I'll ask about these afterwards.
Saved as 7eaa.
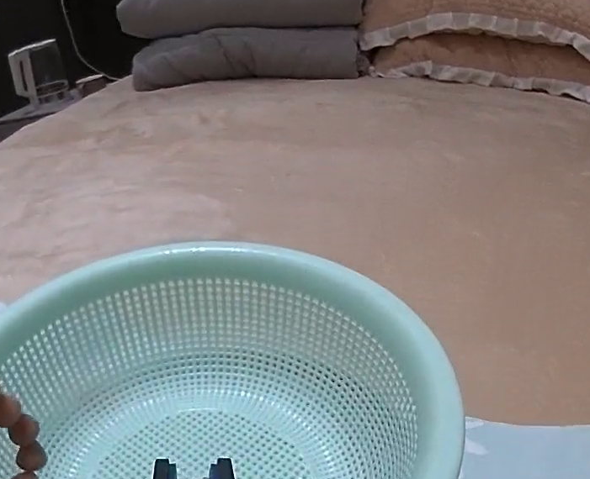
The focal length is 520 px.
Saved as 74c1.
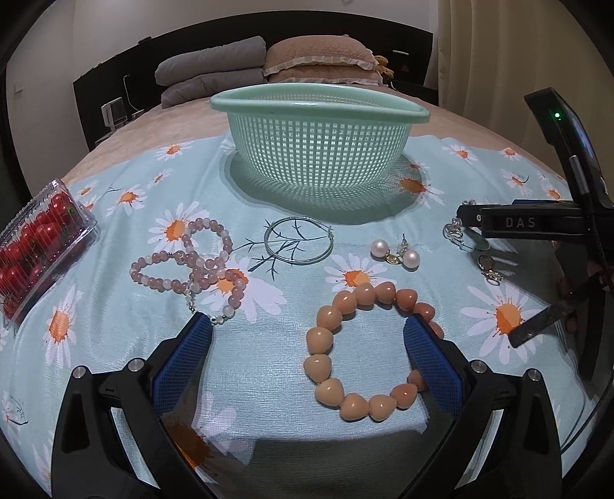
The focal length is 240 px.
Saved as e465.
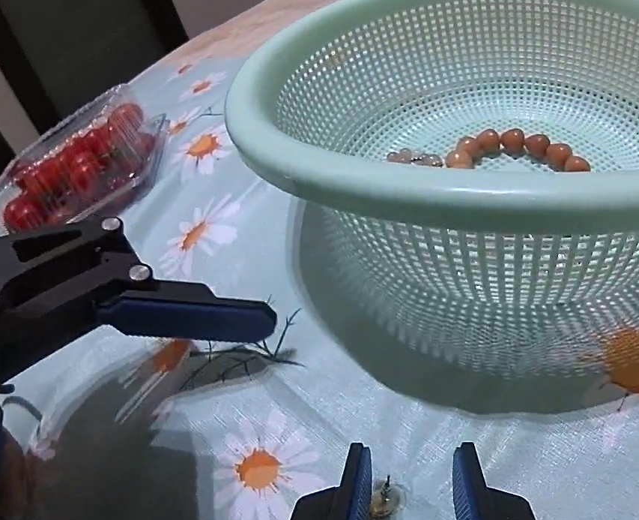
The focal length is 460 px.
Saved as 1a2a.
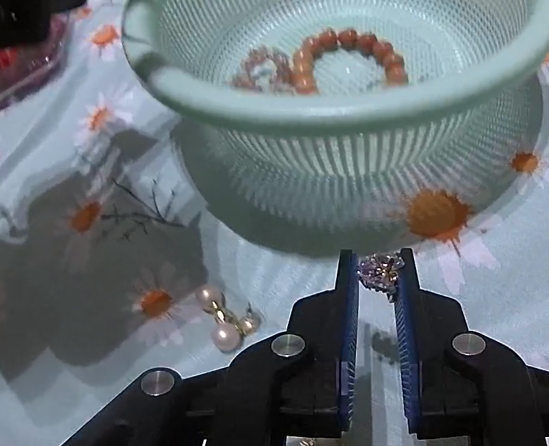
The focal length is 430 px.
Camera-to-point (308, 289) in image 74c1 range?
About 0.123 metres.
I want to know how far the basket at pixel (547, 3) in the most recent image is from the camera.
0.125 metres.
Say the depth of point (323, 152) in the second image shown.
About 0.151 metres from the camera.
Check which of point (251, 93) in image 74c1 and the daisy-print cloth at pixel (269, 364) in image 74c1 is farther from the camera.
Point (251, 93) in image 74c1 is further away.
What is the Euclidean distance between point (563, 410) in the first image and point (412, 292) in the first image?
About 0.140 metres, straight-line.
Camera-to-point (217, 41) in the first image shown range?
About 1.236 metres.
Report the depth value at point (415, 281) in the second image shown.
Close to 0.127 metres.
